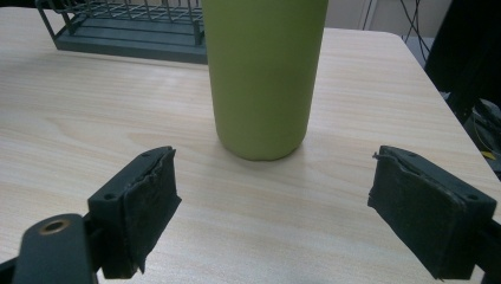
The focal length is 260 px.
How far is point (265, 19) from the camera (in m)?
0.13
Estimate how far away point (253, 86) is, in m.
0.15
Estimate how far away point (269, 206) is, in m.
0.16
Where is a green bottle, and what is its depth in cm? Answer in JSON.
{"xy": [264, 32], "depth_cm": 13.1}
